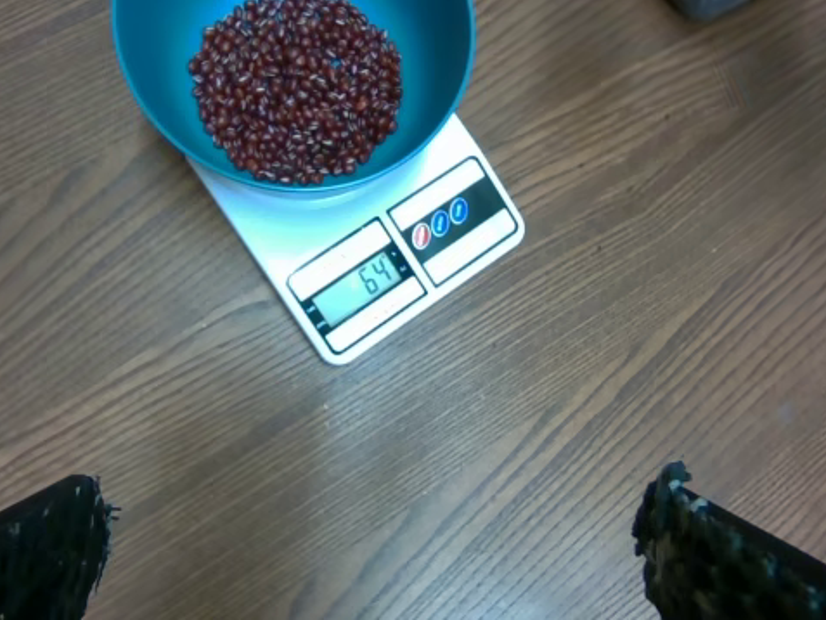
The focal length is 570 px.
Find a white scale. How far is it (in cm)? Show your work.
Position in the image: (366, 250)
Opposite edges: (263, 269), (468, 132)
Apparent size = √((468 - 263)² + (269 - 132)²) = 247 px
Physical size ≈ 15.1 cm
Depth = focal length · physical size / apparent size = 570 · 15.1 / 247 = 34.8 cm
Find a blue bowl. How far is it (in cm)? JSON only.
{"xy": [161, 23], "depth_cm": 28.3}
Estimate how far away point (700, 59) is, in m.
0.40
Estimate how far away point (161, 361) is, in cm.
33.1
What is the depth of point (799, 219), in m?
0.40
